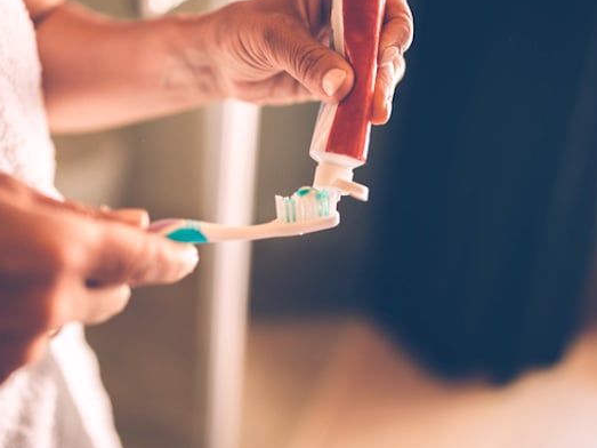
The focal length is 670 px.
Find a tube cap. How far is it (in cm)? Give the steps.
Position in the image: (339, 180)
Endpoints: (315, 168), (369, 194)
Size in pixels = sqrt((369 - 315)^2 + (194 - 168)^2) = 60 px
Real size ≈ 2.7 cm
Distance = focal length * real size / size in pixels = 670 * 2.7 / 60 = 30.2 cm
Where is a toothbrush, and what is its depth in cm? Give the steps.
Position in the image: (283, 225)
Endpoints: (148, 230), (333, 209)
Size in pixels = sqrt((333 - 148)^2 + (230 - 209)^2) = 186 px
Real size ≈ 8.2 cm
Distance = focal length * real size / size in pixels = 670 * 8.2 / 186 = 29.5 cm
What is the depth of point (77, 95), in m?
0.402
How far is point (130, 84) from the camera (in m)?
0.402
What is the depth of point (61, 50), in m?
0.392
